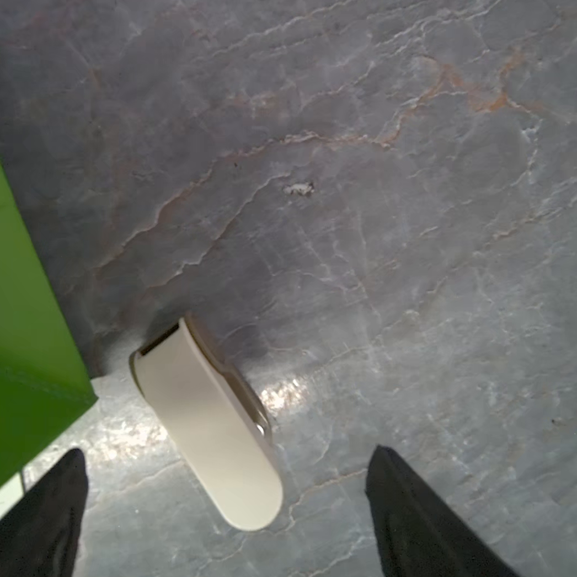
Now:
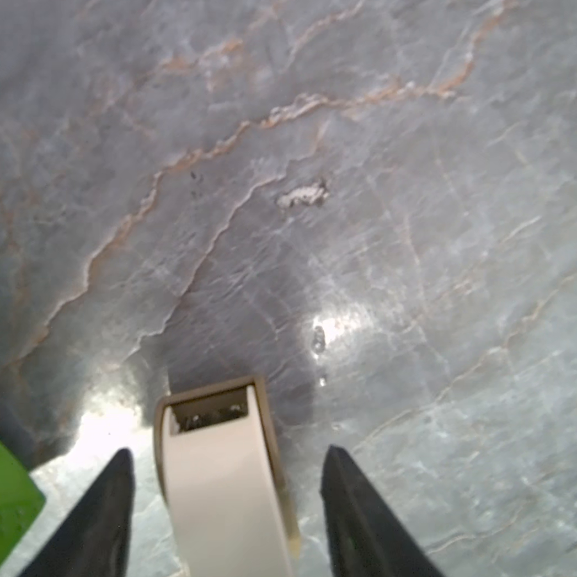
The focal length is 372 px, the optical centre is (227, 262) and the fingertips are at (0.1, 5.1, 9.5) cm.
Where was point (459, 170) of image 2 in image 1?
[391, 189]
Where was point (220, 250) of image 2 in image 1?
[245, 214]
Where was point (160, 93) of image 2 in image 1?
[224, 114]
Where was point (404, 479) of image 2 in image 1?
[347, 403]
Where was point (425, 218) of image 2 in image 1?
[369, 215]
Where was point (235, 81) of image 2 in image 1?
[268, 116]
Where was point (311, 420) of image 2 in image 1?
[288, 345]
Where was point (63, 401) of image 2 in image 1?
[121, 303]
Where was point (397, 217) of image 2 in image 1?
[354, 212]
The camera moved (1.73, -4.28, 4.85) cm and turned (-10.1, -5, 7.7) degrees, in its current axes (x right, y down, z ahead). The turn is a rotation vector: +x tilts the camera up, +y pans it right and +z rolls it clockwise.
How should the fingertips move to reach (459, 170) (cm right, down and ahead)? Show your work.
Same point in image 1: (391, 189)
Lens distortion: small
Without the rotation = (391, 189) rotated by (10.1, 5, -7.7) degrees = (425, 86)
Shift in y = 86 − 170 = -84 px
Pixels from centre = 86 − 262 = -176 px
Depth = (focal length × move down − pixels from centre × move ahead) / shift = (372 × (-4.28) − (-176) × 4.85) / (-84) = (-1592.16 − (-853.6)) / (-84) = -738.56 / (-84) = 8.8 cm
Right of the camera ≈ 5.5 cm
Down from the camera ≈ -2.0 cm
From the fingertips = (right, down, depth) − fingertips = (5.5, -2.0, 8.8) − (0.1, 5.1, 9.5) = (5.4, -7.1, -0.7) cm
If I closed now, would that point be between the fingertips? no
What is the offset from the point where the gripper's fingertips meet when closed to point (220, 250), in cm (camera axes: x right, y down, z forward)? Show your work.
Same point in image 1: (245, 214)
Lens distortion: small
Without the rotation = (245, 214) rotated by (10.1, 5, -7.7) degrees = (268, 140)
Shift in y = 140 − 250 = -110 px
Pixels from centre = 140 − 262 = -122 px
Depth = (focal length × move down − pixels from centre × move ahead) / shift = (372 × (-4.28) − (-122) × 4.85) / (-110) = (-1592.16 − (-591.7)) / (-110) = -1000.46 / (-110) = 9.1 cm
Right of the camera = (x − centre x) × depth / focal length = (220 − 227) × 9.1 / 372 = -0.2 cm
Down from the camera = (y − centre y) × depth / focal length = (250 − 262) × 9.1 / 372 = -0.3 cm
From the fingertips = (right, down, depth) − fingertips = (-0.2, -0.3, 9.1) − (0.1, 5.1, 9.5) = (-0.3, -5.4, -0.4) cm
If I closed now, would that point be between the fingertips? no
